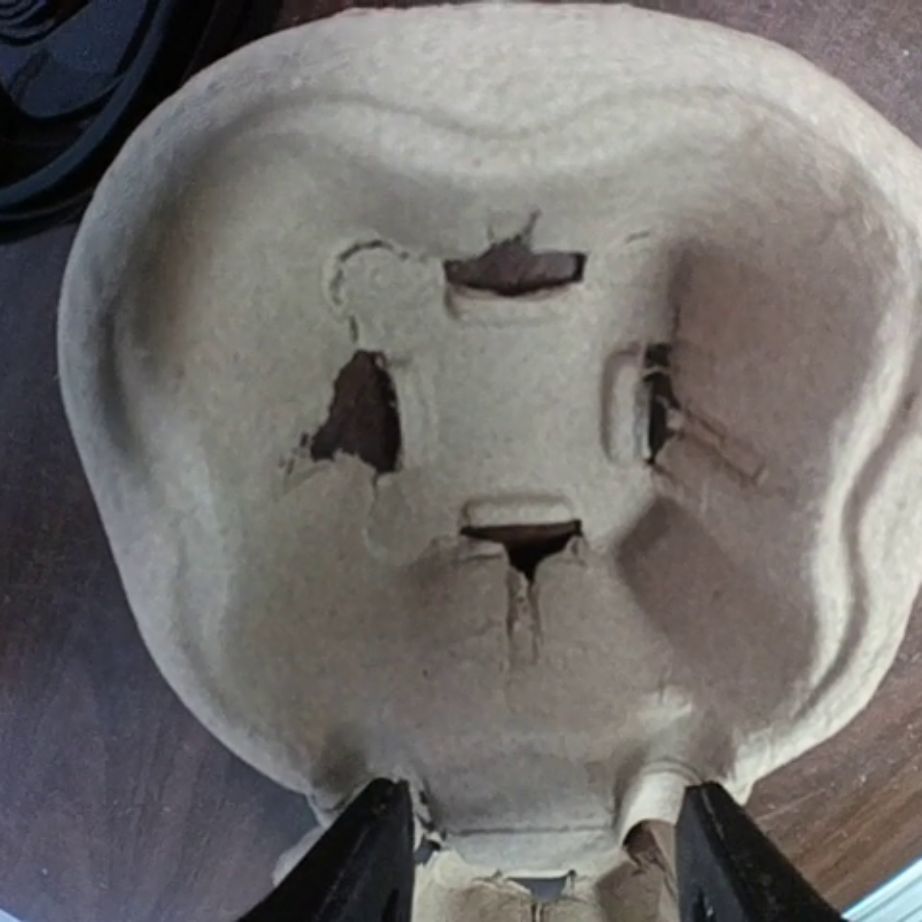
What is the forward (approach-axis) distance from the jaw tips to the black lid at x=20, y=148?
Approx. 18 mm

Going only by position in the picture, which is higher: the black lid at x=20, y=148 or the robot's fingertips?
The black lid at x=20, y=148

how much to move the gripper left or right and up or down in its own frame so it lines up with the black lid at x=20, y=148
Left: 80 mm / up: 105 mm

